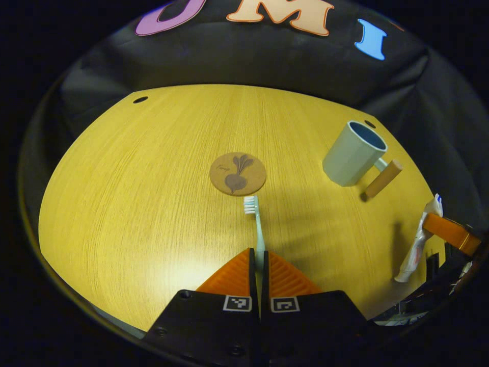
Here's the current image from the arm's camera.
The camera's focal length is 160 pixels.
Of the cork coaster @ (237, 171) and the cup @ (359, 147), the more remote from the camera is the cork coaster.
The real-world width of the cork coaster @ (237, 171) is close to 8 centimeters.
